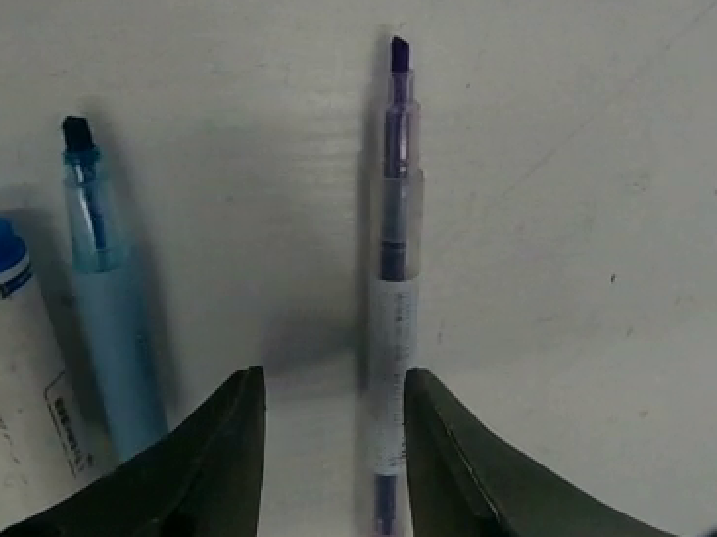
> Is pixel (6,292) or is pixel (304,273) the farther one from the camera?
pixel (304,273)
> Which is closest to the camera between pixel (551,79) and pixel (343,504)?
pixel (551,79)
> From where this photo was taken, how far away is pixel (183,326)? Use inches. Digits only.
6
